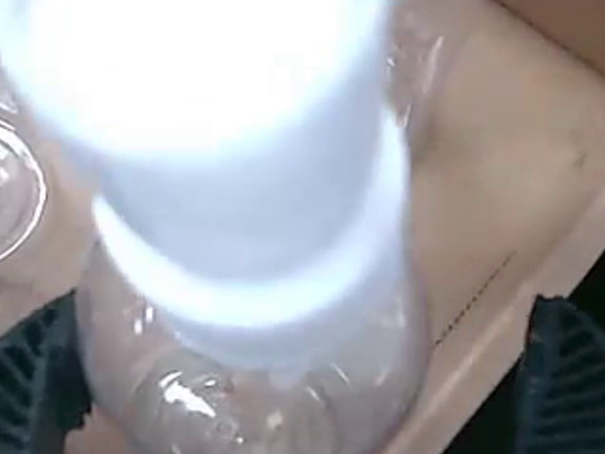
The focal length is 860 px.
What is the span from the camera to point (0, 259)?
0.606 ft

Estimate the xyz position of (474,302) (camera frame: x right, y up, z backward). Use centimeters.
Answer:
(3.3, -1.5, -17.2)

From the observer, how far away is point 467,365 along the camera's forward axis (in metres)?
0.133

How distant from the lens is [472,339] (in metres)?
0.141

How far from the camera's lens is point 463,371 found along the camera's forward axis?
132 mm

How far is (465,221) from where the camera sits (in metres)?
0.194

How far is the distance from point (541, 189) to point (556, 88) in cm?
2.6

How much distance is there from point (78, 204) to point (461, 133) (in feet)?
0.288

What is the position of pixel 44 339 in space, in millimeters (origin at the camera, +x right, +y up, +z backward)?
(-34, -15, -111)

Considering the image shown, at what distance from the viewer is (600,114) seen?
20.4cm

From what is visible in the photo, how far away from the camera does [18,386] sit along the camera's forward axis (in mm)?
104

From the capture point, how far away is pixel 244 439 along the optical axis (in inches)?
4.21

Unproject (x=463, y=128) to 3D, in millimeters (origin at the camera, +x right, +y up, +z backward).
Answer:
(36, 22, -201)

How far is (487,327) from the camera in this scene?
0.137 meters
